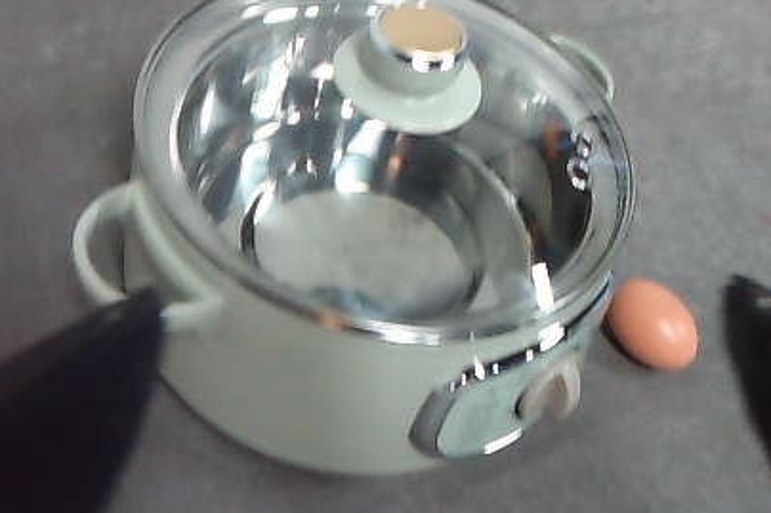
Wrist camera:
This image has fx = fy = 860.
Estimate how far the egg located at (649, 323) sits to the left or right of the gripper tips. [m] Right by 0.119 m.
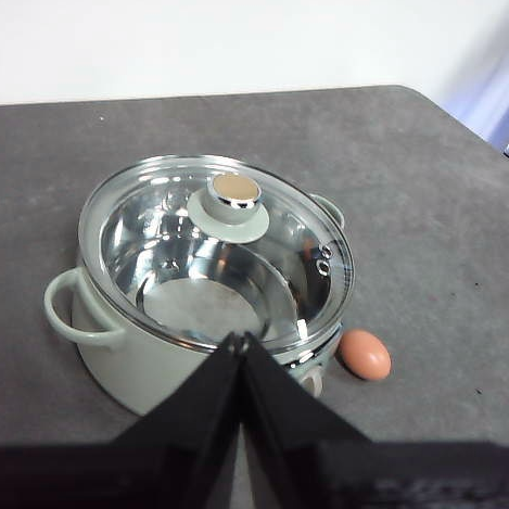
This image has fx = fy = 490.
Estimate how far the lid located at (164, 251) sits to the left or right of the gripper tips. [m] Left by 0.076 m.
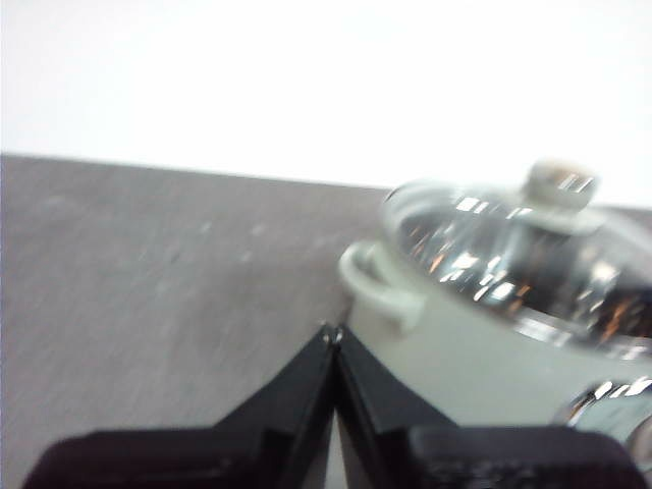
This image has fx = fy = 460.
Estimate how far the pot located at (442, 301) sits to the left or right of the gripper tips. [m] Right by 0.065 m.
